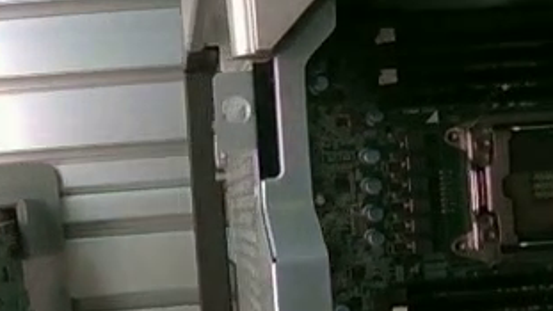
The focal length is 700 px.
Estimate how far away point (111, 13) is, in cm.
37.2
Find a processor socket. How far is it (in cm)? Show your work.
Position in the image: (548, 173)
Opposite edges: (538, 115), (551, 249)
Apparent span = √((551 - 538)² + (249 - 115)²) = 135 px
Actual span ≈ 6.9 cm
Depth = focal length × actual span / apparent span = 700 × 6.9 / 135 = 35.8 cm
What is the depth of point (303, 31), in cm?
21.9
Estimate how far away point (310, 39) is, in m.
0.22
